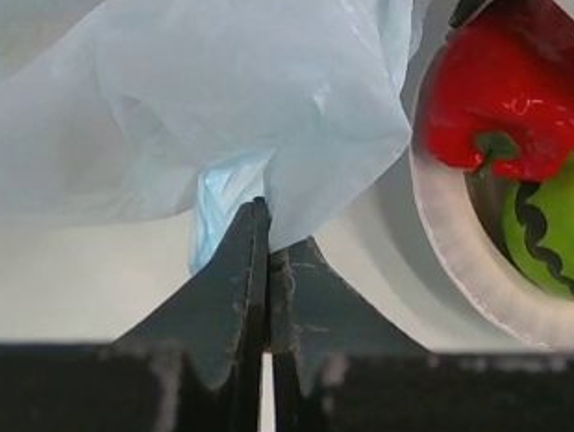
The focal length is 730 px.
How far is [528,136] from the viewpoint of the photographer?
0.310 m

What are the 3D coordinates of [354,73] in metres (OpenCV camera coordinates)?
(0.012, -0.026, 0.129)

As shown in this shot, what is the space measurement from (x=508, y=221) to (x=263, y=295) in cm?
27.9

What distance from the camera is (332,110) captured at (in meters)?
0.130

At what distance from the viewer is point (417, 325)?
0.394 meters

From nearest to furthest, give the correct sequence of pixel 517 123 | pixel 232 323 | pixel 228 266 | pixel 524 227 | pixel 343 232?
1. pixel 232 323
2. pixel 228 266
3. pixel 517 123
4. pixel 524 227
5. pixel 343 232

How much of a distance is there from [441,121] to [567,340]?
0.436 ft

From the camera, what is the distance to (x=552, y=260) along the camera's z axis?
1.126 ft

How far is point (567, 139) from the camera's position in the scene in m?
0.309

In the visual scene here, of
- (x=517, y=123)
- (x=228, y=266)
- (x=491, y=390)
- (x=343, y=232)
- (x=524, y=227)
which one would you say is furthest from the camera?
(x=343, y=232)

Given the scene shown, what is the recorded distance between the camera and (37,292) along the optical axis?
0.348 metres

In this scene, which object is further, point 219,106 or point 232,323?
point 219,106

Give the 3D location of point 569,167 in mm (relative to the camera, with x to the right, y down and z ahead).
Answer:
(131, -23, 335)

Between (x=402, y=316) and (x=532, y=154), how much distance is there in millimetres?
119

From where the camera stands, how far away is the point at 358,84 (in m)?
0.129

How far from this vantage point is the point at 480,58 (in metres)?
0.317

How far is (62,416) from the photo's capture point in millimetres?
34

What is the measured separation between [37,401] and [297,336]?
5.2cm

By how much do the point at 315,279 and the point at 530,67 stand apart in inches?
9.45

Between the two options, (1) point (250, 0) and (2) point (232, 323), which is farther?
(1) point (250, 0)

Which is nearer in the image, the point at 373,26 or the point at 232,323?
the point at 232,323

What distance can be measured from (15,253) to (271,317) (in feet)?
0.920

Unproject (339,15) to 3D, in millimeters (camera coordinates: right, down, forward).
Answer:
(10, -38, 135)
